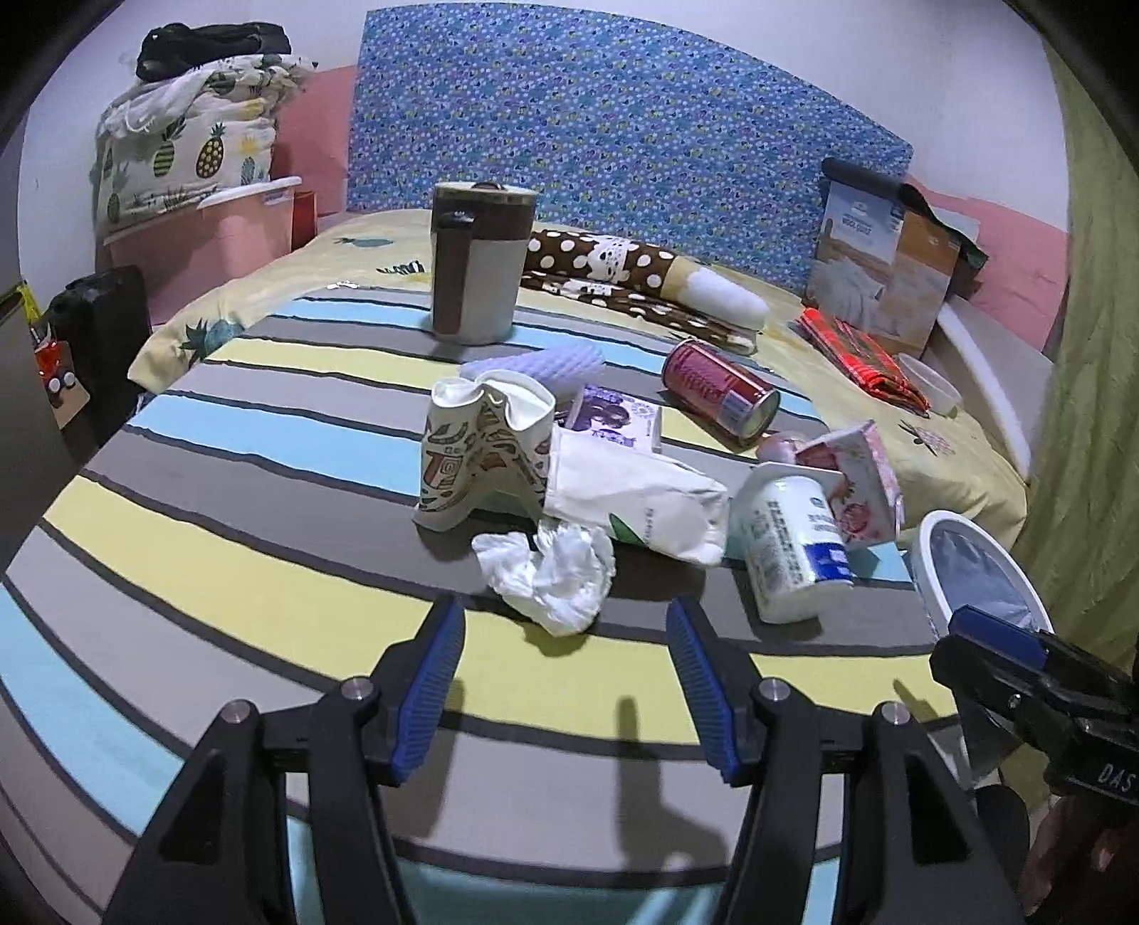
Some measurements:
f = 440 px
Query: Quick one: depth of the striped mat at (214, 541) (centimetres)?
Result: 16 centimetres.
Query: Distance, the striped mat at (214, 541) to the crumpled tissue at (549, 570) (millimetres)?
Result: 163 millimetres.
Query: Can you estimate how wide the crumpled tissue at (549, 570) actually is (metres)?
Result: 0.05 metres.
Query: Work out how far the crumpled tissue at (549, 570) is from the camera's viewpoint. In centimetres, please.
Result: 15 centimetres.
